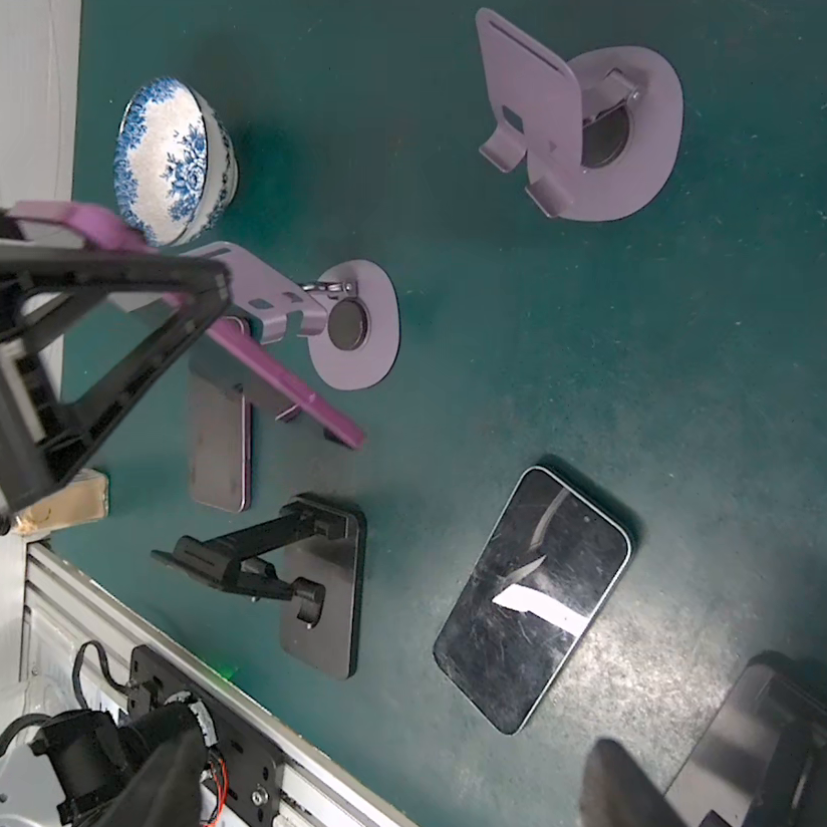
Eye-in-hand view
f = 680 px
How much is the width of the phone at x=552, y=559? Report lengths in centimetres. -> 7.0
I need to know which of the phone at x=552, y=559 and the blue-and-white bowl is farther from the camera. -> blue-and-white bowl
